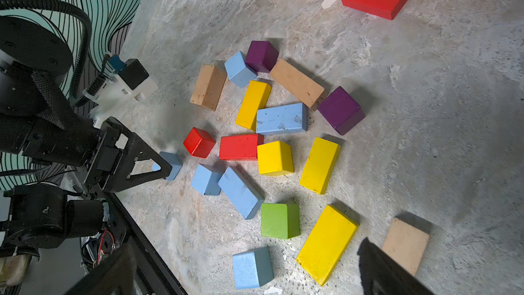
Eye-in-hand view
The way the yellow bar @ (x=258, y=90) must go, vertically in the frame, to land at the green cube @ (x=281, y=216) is down.
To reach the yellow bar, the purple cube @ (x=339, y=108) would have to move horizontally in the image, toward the left.
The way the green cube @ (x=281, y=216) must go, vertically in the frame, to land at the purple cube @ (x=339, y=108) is up.
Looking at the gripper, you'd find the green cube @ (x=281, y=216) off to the right in this shot.
